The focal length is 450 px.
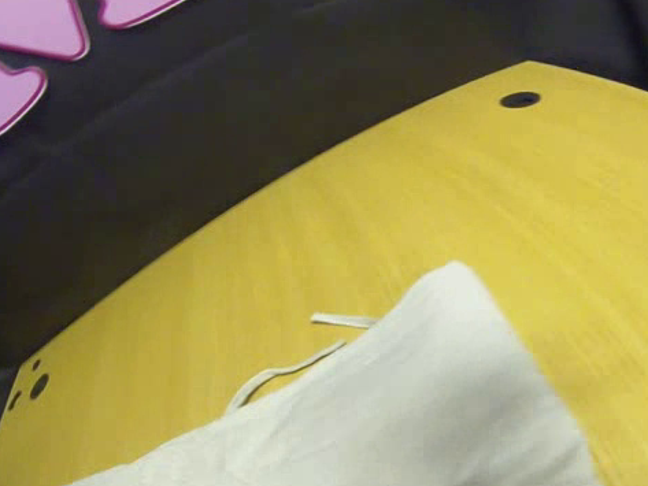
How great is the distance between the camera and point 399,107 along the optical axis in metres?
0.61

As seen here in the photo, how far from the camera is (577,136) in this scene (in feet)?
1.29

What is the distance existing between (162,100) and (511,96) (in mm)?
437

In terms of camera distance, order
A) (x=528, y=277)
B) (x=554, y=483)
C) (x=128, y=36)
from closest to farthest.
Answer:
(x=554, y=483)
(x=528, y=277)
(x=128, y=36)

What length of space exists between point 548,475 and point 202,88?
0.53m

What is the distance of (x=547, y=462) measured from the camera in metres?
0.17

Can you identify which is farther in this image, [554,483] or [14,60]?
[14,60]

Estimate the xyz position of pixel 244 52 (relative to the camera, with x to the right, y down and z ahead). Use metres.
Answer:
(-0.083, -0.265, 0.476)

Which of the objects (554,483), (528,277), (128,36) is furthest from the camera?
(128,36)

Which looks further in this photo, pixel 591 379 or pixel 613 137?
pixel 613 137

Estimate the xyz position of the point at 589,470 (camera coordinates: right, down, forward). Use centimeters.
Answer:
(13.3, 10.9, 15.5)

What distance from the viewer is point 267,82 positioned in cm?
51.7

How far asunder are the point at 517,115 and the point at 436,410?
16.87 inches

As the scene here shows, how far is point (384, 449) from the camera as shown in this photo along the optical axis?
212 mm

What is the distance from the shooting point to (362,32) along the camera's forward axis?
0.51 metres

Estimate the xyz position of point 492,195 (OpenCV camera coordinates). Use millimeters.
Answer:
(153, -57, 382)

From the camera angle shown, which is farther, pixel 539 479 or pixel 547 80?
pixel 547 80

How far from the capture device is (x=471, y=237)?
351 millimetres

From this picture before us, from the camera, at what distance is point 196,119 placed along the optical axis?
0.51 meters

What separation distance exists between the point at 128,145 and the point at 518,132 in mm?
448

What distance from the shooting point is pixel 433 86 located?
61.1 cm

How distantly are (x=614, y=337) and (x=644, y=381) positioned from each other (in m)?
0.04

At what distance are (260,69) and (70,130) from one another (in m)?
0.24
